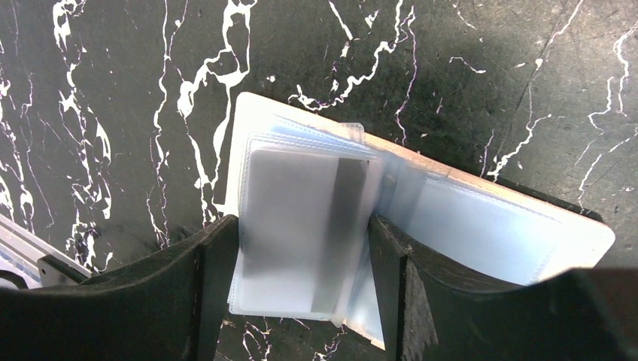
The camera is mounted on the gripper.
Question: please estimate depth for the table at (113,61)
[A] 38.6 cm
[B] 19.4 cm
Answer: B

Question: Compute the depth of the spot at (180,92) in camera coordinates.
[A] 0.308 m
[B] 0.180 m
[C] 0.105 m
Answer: B

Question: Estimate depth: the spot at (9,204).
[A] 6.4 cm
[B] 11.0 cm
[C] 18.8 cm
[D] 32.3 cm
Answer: D

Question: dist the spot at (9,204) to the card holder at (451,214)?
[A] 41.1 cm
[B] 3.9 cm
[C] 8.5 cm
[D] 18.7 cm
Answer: A

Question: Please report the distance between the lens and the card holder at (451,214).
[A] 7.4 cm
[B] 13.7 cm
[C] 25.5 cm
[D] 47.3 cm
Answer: B

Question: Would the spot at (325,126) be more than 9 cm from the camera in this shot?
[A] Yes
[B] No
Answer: A

